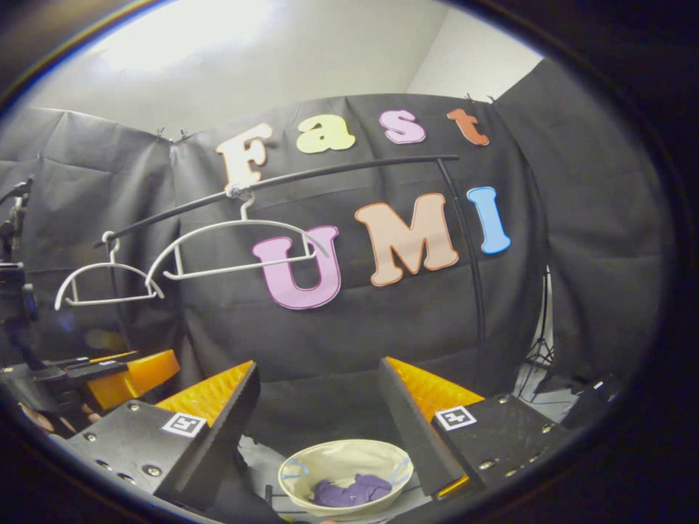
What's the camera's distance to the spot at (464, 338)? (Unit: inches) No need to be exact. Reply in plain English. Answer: Measured from the camera, the spot at (464, 338) is 31 inches away.
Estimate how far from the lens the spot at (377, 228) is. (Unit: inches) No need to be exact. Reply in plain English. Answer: Looking through the camera, the spot at (377, 228) is about 31 inches away.
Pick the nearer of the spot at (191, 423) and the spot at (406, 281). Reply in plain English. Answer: For the spot at (191, 423) versus the spot at (406, 281), closer to the camera is the spot at (191, 423).
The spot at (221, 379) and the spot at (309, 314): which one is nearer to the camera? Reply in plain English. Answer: In the comparison between the spot at (221, 379) and the spot at (309, 314), the closer to the camera is the spot at (221, 379).
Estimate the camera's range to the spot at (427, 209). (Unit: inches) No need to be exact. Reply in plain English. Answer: The spot at (427, 209) lies at roughly 32 inches from the camera.
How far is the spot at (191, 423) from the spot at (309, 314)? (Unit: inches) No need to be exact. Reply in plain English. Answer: The distance separating the spot at (191, 423) and the spot at (309, 314) is roughly 29 inches.
